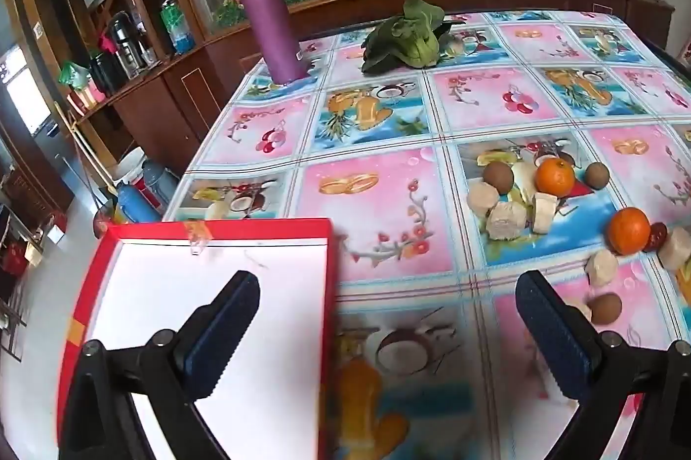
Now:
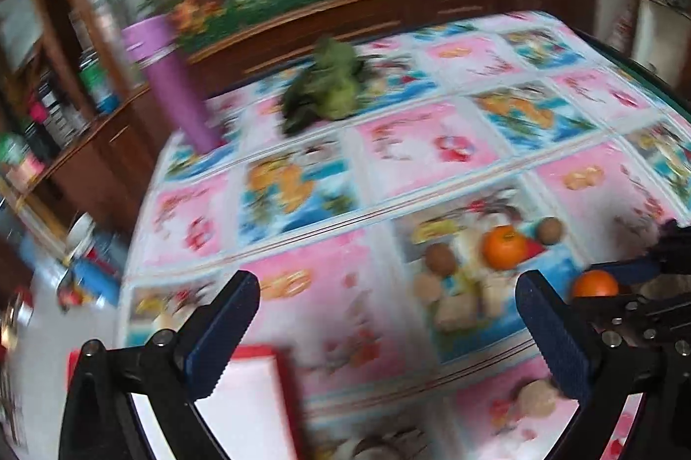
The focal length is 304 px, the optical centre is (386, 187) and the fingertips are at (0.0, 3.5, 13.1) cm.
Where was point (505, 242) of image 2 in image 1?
[558, 168]
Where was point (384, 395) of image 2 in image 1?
[425, 289]
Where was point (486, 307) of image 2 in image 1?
[533, 224]
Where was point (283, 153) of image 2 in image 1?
[362, 87]
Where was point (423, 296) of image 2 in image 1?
[477, 207]
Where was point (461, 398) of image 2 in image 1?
[499, 303]
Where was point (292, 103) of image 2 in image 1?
[376, 48]
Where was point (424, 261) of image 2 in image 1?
[482, 179]
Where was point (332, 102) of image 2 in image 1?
[414, 51]
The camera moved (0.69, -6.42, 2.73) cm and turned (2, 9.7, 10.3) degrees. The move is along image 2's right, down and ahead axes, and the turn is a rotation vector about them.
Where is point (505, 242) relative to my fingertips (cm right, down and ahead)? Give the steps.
Same point in image 1: (558, 168)
Lens distortion: too large to triangulate
Depth ≈ 19.7 cm
Right of the camera ≈ 8.3 cm
Down from the camera ≈ 3.8 cm
From the fingertips = (right, down, depth) − fingertips = (8.3, 3.8, 19.7) − (0.0, 3.5, 13.1) = (8.3, 0.3, 6.6) cm
Between the fingers? no
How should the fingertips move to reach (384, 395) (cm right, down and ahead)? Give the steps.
Same point in image 1: (425, 289)
Lens distortion: too large to triangulate
Depth ≈ 16.3 cm
Right of the camera ≈ -0.2 cm
Down from the camera ≈ 13.4 cm
From the fingertips = (right, down, depth) − fingertips = (-0.2, 13.4, 16.3) − (0.0, 3.5, 13.1) = (-0.2, 9.9, 3.2) cm
Between the fingers? no
